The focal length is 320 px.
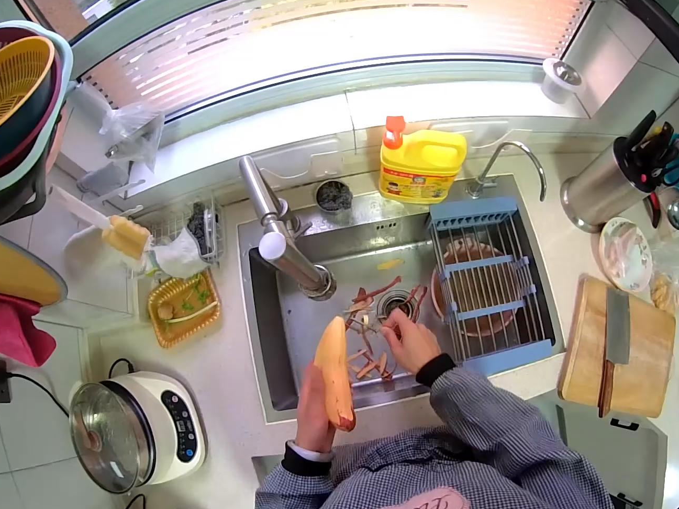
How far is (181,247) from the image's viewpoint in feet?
2.033

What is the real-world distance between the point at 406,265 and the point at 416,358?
41.5 cm

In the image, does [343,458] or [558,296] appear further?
[558,296]

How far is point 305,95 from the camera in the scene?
2.073ft

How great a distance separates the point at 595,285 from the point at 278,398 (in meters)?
0.763

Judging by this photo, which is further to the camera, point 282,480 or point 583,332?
point 583,332

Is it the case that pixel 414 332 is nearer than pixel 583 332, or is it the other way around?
pixel 414 332

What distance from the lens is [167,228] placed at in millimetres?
700

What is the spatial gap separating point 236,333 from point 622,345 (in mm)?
954

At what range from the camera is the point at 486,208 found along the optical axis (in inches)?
27.08

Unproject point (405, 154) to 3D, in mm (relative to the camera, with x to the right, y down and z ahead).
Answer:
(109, -172, 522)

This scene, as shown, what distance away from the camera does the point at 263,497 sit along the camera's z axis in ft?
1.166

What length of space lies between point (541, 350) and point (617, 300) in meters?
0.283

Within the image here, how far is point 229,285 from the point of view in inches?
27.01

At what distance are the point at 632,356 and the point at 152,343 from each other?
114.7 centimetres

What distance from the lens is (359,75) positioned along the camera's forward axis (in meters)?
0.622

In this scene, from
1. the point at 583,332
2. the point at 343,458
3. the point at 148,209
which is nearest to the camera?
the point at 343,458

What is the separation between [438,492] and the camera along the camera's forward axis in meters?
0.249

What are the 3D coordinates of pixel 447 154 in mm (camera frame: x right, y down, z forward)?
(177, -172, 504)

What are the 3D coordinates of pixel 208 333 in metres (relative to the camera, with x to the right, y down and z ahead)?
(-0.288, 0.164, 0.646)

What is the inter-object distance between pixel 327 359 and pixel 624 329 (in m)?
0.768

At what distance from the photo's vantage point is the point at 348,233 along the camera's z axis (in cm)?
77.8

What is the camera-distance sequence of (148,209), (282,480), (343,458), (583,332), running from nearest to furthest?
(282,480) < (343,458) < (583,332) < (148,209)
